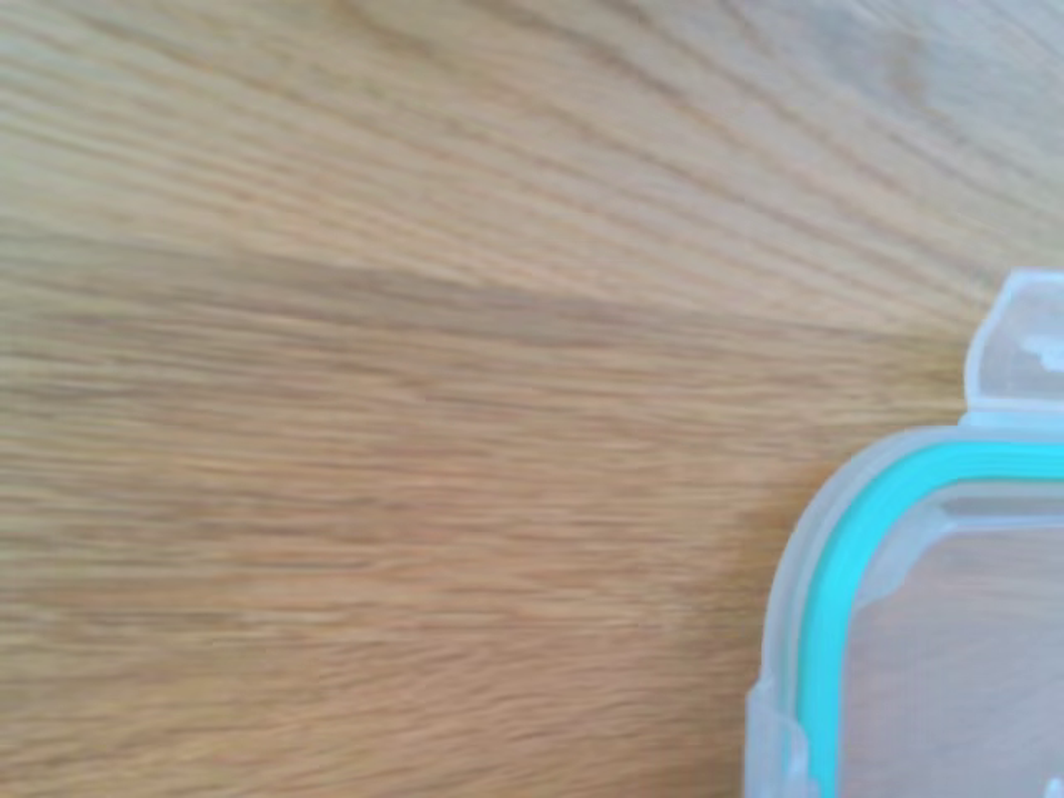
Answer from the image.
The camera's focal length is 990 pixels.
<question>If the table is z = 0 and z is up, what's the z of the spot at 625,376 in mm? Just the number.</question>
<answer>0</answer>
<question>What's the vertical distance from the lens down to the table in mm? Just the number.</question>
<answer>133</answer>
